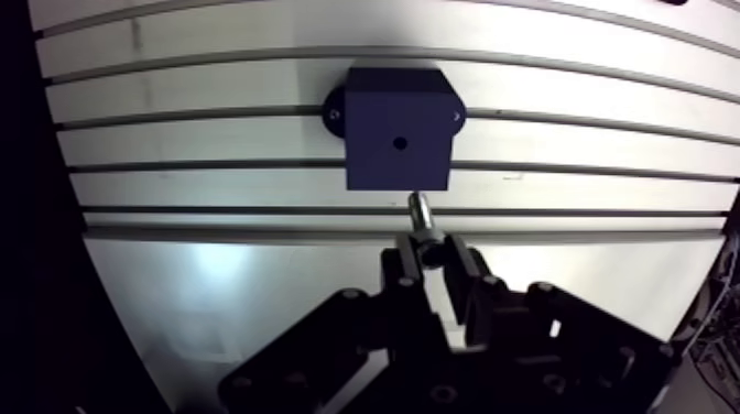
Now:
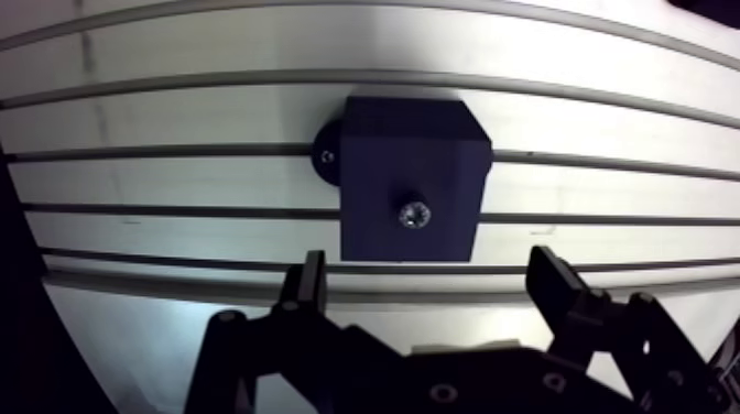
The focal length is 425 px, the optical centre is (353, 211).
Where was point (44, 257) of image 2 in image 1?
[84, 214]
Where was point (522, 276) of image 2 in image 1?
[497, 219]
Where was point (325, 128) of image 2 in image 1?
[332, 92]
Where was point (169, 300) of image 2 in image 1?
[196, 244]
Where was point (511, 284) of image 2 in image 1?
[489, 225]
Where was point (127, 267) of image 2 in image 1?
[161, 217]
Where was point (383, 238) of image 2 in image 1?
[378, 171]
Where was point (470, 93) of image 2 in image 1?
[446, 62]
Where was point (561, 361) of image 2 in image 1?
on the gripper
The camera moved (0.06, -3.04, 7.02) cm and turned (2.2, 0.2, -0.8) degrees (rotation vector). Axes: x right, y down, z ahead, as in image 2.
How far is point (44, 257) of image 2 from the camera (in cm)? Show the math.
Match in image 1: (84, 214)
Lens distortion: too large to triangulate
Depth by eye ≈ 33.8 cm
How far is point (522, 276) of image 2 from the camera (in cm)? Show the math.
Match in image 1: (497, 219)
Lens distortion: too large to triangulate
Depth by eye ≈ 33.2 cm
